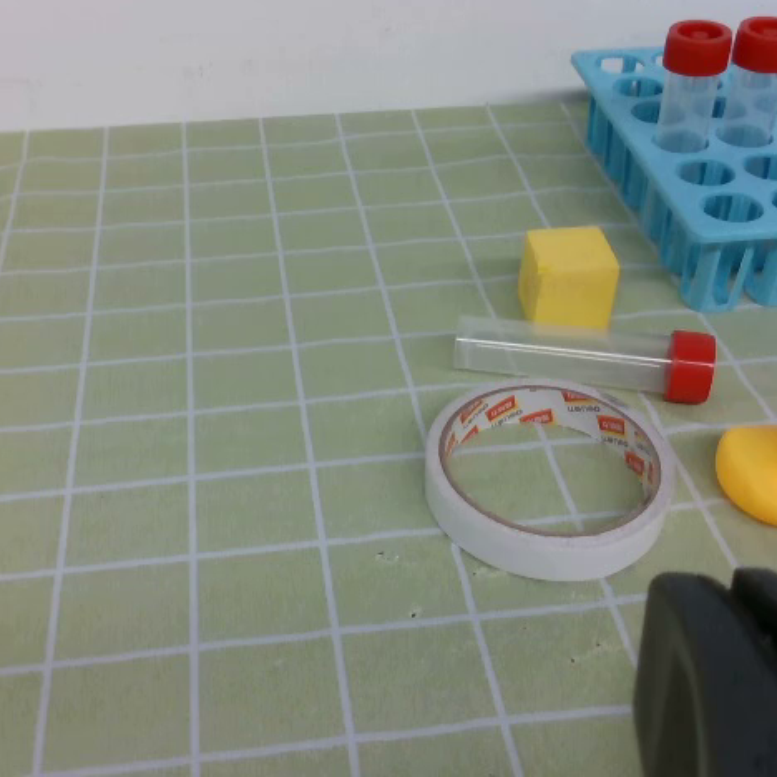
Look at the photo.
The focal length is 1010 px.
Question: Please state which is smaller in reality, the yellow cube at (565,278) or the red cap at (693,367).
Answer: red cap

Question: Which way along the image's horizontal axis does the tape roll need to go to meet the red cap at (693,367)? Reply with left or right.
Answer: right

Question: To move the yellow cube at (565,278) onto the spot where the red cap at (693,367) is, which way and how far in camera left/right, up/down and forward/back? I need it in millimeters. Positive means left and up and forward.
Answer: -46, -41, -32

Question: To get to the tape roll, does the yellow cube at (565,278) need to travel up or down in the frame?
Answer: down

